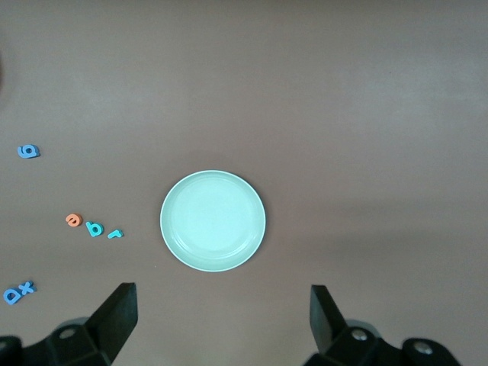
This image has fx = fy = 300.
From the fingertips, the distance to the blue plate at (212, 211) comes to 41.1 cm.
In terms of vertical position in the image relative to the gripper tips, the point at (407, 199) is further up.
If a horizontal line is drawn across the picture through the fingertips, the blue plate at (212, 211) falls above it.
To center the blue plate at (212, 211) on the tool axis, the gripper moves 5.0 cm to the left and 4.0 cm down.
